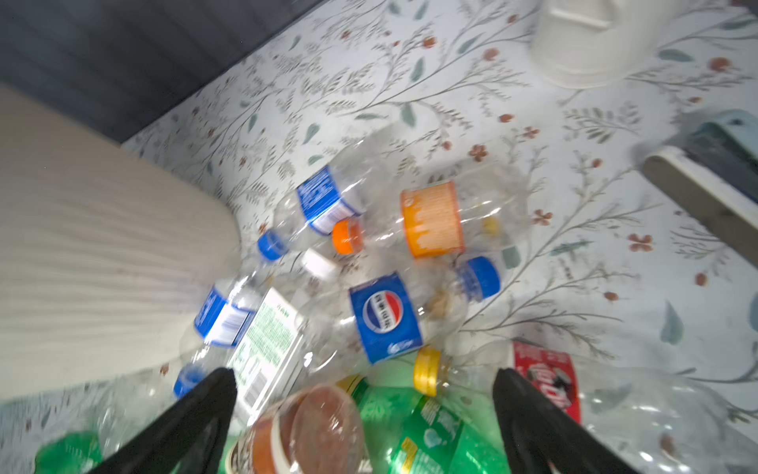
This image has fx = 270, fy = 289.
Q: Do we move right or left to line up with the green bottle at (430, 431)? Tell me briefly.
A: Hmm, right.
Q: how should u move the fingers to reach the orange label at (432, 219) (side, height, depth)
Tell me briefly.
A: About 2.1 inches right, 0.2 inches up and 4.6 inches forward.
Q: Please report the distance between the lens and the green bottle at (430, 431). Answer in a sentence.
A: It's roughly 6.8 inches from the lens.
